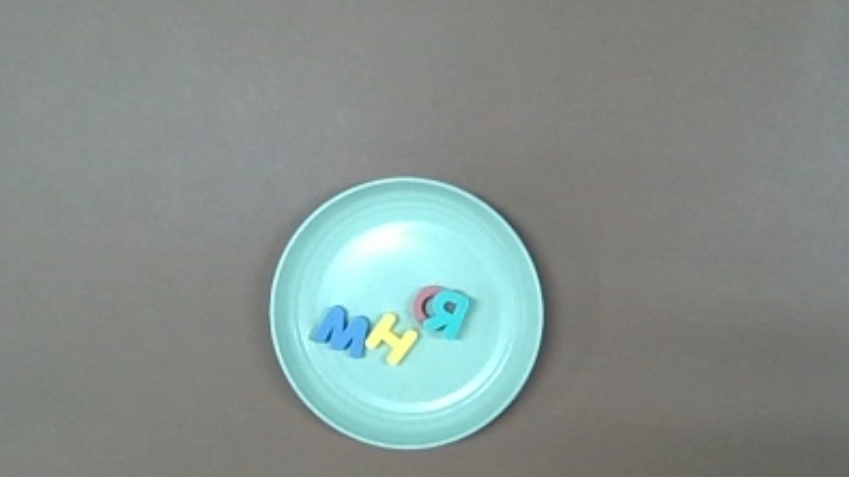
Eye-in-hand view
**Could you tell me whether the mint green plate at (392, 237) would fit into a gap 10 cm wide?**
Nope

